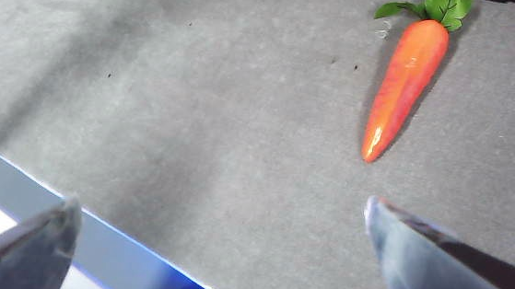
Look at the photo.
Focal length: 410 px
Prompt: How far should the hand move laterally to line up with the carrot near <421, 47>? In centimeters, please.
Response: Right 17.1 cm

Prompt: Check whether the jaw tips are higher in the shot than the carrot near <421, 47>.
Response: No

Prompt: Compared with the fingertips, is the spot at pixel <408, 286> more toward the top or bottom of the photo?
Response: Bottom

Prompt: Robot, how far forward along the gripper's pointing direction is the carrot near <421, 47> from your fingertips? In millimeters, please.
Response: 252 mm

